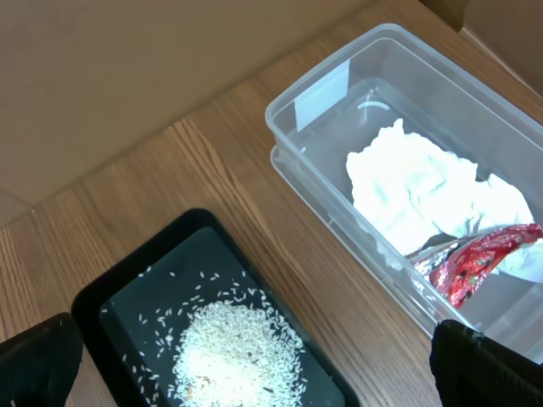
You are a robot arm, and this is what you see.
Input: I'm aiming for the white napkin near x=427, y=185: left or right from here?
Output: right
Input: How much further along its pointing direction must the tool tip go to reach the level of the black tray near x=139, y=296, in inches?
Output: approximately 10.3 inches
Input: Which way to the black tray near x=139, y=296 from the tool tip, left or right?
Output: left
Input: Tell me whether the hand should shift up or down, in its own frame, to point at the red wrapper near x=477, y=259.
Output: down
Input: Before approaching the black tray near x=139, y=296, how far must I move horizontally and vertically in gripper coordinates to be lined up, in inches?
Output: left 5.4 inches, down 8.2 inches
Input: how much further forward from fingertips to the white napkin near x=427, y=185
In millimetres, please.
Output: approximately 311 millimetres
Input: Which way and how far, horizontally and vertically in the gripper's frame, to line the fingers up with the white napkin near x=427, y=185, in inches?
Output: right 7.5 inches, down 3.6 inches
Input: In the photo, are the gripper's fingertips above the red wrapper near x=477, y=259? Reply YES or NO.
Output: NO
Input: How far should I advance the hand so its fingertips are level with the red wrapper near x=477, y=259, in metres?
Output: approximately 0.233 metres
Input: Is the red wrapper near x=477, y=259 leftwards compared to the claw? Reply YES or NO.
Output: NO
